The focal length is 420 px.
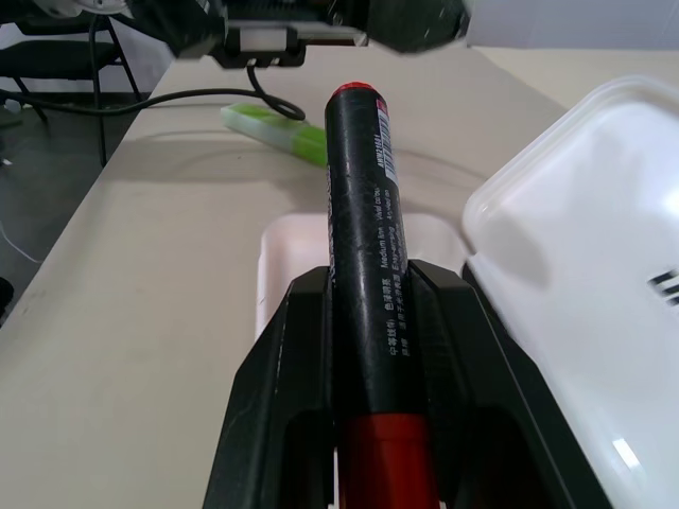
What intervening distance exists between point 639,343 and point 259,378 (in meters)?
0.14

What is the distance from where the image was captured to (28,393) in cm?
15.1

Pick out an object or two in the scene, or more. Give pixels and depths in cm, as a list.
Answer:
- marker (363,234): 9.2 cm

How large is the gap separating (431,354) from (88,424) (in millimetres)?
133

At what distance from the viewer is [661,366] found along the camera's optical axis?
0.13 m

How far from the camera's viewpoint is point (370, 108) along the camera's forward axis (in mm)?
117

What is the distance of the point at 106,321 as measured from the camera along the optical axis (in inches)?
7.03

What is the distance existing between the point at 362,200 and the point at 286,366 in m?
0.05

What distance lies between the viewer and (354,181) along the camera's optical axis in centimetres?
10.2

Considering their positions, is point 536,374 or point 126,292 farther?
point 126,292

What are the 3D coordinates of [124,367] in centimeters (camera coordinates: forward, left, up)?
(16.2, 8.1, -4.4)

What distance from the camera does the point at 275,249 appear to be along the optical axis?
0.674 ft

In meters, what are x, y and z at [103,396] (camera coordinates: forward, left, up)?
(0.152, 0.084, -0.052)

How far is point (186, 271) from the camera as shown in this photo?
0.20 meters

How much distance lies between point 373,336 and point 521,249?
0.13 m

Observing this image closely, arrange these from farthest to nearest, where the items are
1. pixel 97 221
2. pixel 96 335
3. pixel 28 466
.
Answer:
pixel 97 221
pixel 96 335
pixel 28 466

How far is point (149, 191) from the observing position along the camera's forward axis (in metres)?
0.26

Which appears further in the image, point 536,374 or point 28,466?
point 28,466
